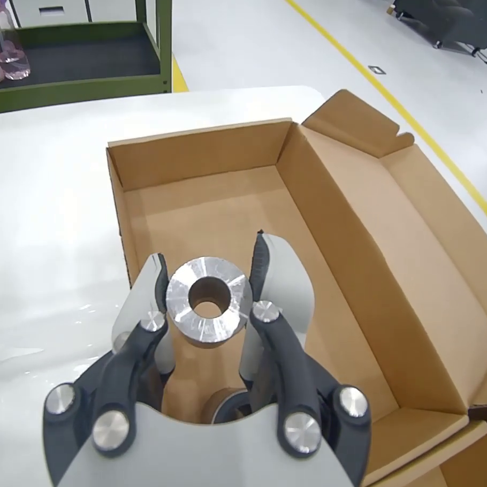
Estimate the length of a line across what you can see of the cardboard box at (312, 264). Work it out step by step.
Actual size ≈ 32.7 cm
Edges: (211, 129), (444, 439)
Size in the image = √((444 - 211)² + (439 - 129)²) = 388 px
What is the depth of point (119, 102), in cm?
37.8
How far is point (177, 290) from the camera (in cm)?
11.3
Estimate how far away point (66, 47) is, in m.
0.749
